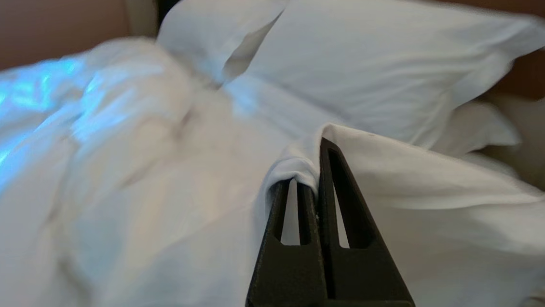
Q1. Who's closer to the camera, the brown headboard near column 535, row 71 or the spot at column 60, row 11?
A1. The brown headboard near column 535, row 71 is nearer.

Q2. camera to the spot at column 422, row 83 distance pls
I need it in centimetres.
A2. About 68.1 cm.

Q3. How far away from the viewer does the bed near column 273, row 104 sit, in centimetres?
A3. I'd estimate 101.4 cm.

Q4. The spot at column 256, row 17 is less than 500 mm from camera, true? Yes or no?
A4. No.

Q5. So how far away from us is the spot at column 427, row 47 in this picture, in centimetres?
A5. The depth is 69.9 cm.

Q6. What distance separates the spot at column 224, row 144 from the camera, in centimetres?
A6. 93.7 cm, roughly.

